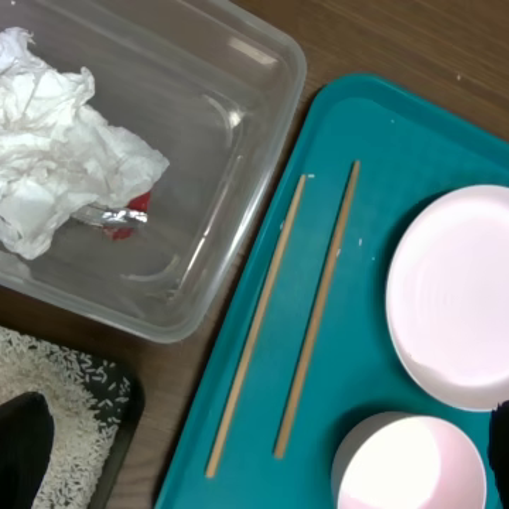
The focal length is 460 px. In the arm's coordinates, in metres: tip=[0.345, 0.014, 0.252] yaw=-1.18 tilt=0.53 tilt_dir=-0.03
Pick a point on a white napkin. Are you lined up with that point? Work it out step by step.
White napkin: pixel (34, 160)
Where the gripper would land: (193, 310)
Gap right in the picture ≈ -0.096 m
Gap up in the picture ≈ 0.093 m
Picture right, in the arm's axes = (cos(yaw), sin(yaw)) = (cos(-1.18), sin(-1.18)) = (0.381, -0.925)
Picture up, in the arm's axes = (-sin(yaw), cos(yaw)) = (0.925, 0.381)
Move = gap right · picture right + gap up · picture up = -0.096 · (0.381, -0.925) + 0.093 · (0.925, 0.381) = (0.049, 0.124) m
Target = tip + move = (0.345, 0.014) + (0.049, 0.124) = (0.394, 0.138) m
Length of the move = √(0.049² + 0.124²) = 0.133 m
Lined up (within 0.02 m)? 0.133 ≥ 0.02, so no
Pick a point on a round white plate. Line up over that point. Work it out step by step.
Round white plate: pixel (484, 299)
Where the gripper would land: (193, 310)
Gap right in the picture ≈ 0.249 m
Gap up in the picture ≈ 0.005 m
Picture right, in the arm's axes = (cos(yaw), sin(yaw)) = (cos(-1.18), sin(-1.18)) = (0.381, -0.925)
Picture up, in the arm's axes = (-sin(yaw), cos(yaw)) = (0.925, 0.381)
Move = gap right · picture right + gap up · picture up = 0.249 · (0.381, -0.925) + 0.005 · (0.925, 0.381) = (0.099, -0.228) m
Target = tip + move = (0.345, 0.014) + (0.099, -0.228) = (0.444, -0.214) m
Length of the move = √(0.099² + (-0.228)²) = 0.249 m
Lined up already (within 0.02 m)? 0.249 ≥ 0.02, so no
